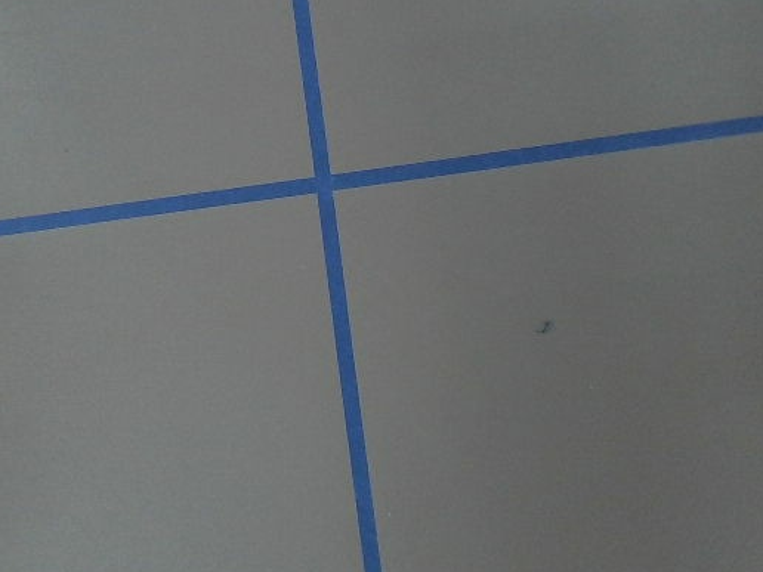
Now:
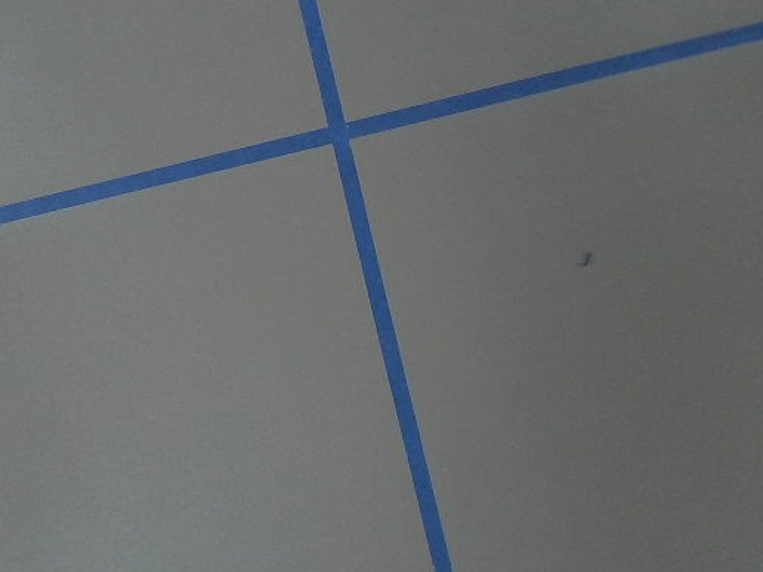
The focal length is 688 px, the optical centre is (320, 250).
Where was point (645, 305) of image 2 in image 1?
[599, 377]
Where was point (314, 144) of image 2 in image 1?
[299, 191]
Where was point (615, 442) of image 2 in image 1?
[558, 507]
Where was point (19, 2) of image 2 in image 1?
[42, 33]
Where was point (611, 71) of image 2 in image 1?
[586, 152]
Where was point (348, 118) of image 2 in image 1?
[333, 171]
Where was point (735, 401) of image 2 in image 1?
[679, 480]
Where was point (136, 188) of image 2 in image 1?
[129, 216]
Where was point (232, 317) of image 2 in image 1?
[205, 346]
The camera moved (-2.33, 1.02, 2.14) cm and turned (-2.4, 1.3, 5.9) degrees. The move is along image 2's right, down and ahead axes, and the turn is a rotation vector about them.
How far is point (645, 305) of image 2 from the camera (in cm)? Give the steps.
Match in image 1: (599, 377)
Lens distortion: small
Without the rotation = (599, 377) rotated by (2.4, -1.3, -5.9) degrees = (589, 318)
Disparity in x = 589 - 645 = -56 px
Pixels from centre = 589 - 320 = 269 px
Depth = (focal length * move right - pixels from centre * move ahead) / disparity = (688 * (-2.33) - 269 * 2.14) / (-56) = (-1603.04 - 575.66) / (-56) = -2178.7 / (-56) = 38.9 cm
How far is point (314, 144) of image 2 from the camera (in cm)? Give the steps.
Match in image 1: (299, 191)
Lens distortion: small
Without the rotation = (299, 191) rotated by (2.4, -1.3, -5.9) degrees = (276, 165)
Disparity in x = 276 - 314 = -38 px
Pixels from centre = 276 - 320 = -44 px
Depth = (focal length * move right - pixels from centre * move ahead) / disparity = (688 * (-2.33) - (-44) * 2.14) / (-38) = (-1603.04 - (-94.16)) / (-38) = -1508.88 / (-38) = 39.7 cm
